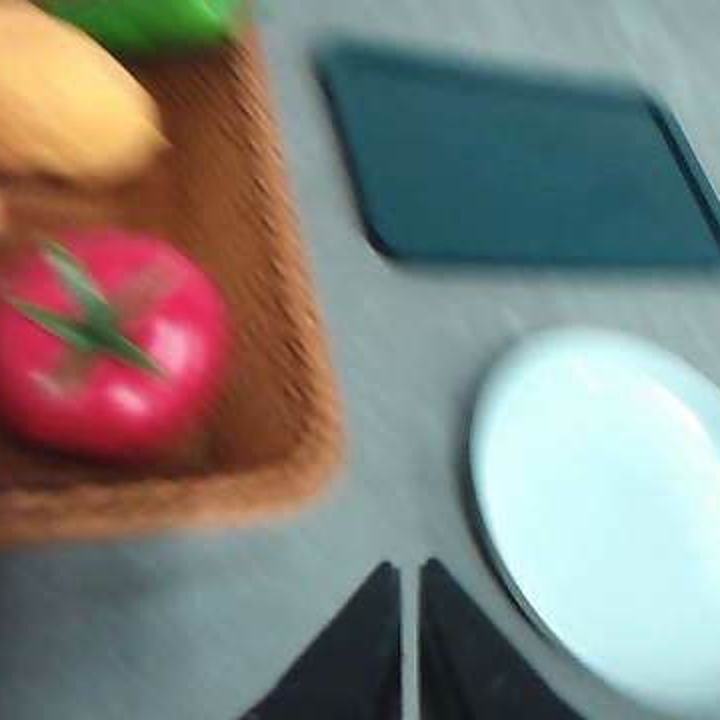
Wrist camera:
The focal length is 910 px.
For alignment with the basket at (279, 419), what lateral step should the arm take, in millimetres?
About 49 millimetres to the left.
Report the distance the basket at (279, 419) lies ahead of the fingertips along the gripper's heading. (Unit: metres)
Something like 0.199 metres.
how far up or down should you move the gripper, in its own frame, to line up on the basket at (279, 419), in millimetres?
It's 62 millimetres down.
